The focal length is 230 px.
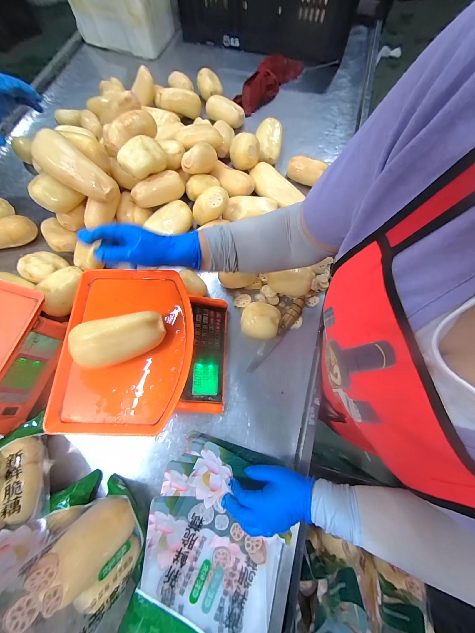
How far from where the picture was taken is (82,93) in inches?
32.44

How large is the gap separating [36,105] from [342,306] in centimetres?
68.9

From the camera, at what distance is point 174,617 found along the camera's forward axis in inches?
13.71

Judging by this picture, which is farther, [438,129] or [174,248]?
[174,248]

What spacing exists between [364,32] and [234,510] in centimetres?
160.0

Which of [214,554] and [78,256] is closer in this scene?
[214,554]

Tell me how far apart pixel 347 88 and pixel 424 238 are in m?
1.01

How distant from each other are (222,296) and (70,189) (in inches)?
15.65

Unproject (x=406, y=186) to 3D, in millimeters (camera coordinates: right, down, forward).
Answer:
(138, -106, 184)

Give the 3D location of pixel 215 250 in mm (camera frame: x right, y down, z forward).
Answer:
(-35, -103, 354)

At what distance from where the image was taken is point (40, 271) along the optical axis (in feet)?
1.68

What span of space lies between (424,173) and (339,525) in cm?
42.6

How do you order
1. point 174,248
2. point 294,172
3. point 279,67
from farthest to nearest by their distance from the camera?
1. point 279,67
2. point 294,172
3. point 174,248

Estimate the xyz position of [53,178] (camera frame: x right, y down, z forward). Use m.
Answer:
(-0.382, -0.286, 0.470)

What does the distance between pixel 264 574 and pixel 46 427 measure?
42.0 cm

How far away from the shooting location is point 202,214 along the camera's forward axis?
0.53 meters

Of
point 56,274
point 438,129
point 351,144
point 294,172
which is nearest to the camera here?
point 438,129

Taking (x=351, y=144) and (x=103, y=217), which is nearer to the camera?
(x=351, y=144)

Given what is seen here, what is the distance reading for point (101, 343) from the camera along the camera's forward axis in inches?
13.18

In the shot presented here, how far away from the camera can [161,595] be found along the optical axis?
0.36m

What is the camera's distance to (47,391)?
489mm

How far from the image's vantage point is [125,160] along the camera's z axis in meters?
0.49

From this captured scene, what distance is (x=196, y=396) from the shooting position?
42.6 centimetres
